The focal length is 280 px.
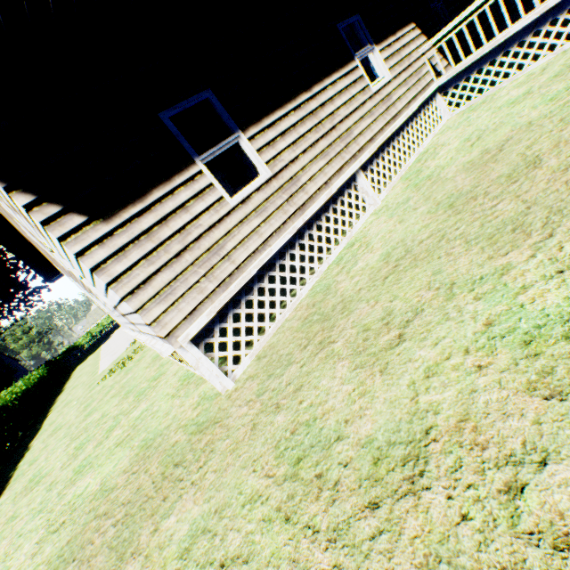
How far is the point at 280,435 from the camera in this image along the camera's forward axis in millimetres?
2783

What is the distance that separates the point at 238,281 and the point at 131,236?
1537mm

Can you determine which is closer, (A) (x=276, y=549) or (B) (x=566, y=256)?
(A) (x=276, y=549)

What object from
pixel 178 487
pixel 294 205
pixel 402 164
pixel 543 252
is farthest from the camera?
pixel 402 164

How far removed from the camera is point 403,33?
7.81m

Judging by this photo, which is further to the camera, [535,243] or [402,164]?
[402,164]

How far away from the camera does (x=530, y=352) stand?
1.89 m

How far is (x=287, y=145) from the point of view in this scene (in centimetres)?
523

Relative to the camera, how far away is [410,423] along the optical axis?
2.04 meters

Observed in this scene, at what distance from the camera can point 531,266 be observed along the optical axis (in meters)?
2.42

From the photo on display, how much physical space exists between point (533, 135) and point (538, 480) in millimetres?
4936

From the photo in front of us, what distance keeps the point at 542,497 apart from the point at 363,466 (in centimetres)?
98

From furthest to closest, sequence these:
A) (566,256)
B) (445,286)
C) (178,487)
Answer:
(178,487) > (445,286) > (566,256)

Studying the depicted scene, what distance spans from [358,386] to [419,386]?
56 cm

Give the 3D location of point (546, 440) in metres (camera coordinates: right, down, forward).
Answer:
(1.37, 0.81, 1.49)

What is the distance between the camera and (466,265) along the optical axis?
296cm

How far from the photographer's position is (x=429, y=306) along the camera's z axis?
284cm

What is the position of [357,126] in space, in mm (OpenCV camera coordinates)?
(1616, -3519, 6344)

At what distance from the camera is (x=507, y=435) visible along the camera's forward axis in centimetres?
162

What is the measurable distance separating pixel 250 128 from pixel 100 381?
12612 millimetres

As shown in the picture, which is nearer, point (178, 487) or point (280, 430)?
point (280, 430)

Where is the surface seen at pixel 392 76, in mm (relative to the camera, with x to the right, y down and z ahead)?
(2745, -5342, 7289)

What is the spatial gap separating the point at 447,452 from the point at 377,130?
6.92 meters
